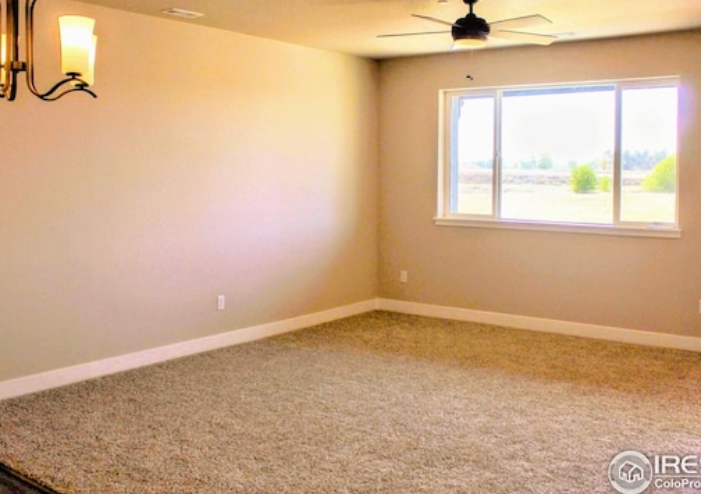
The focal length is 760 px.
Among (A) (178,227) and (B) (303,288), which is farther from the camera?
(B) (303,288)

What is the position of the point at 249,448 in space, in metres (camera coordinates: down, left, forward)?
(0.99, 0.49, 3.76)

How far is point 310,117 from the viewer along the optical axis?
6.60m

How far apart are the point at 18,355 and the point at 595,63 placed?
4.82 meters

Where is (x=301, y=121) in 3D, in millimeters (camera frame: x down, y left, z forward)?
(-1075, 424, 6506)

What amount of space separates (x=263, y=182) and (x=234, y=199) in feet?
1.15

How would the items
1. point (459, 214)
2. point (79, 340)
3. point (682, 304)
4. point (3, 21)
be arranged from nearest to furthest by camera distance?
point (3, 21)
point (79, 340)
point (682, 304)
point (459, 214)

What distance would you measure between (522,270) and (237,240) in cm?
251

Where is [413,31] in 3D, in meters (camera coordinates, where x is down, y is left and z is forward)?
(-1.64, -0.48, 5.76)

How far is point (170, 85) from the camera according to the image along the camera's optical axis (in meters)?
5.35

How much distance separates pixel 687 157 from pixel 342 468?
3.88 metres

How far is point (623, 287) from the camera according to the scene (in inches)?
244

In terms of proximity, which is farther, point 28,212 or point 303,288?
point 303,288

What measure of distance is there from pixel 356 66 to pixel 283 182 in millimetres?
1495

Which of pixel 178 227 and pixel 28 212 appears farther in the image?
pixel 178 227

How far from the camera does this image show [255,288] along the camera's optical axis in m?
6.18

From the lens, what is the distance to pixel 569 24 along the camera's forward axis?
5.47 m

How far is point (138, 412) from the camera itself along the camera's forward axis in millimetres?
4278

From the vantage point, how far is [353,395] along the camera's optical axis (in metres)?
4.65

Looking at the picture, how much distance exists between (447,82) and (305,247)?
78.6 inches

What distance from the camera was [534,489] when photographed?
333 centimetres

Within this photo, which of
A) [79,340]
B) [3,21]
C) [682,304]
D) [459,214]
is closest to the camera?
[3,21]

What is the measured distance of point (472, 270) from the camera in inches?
275
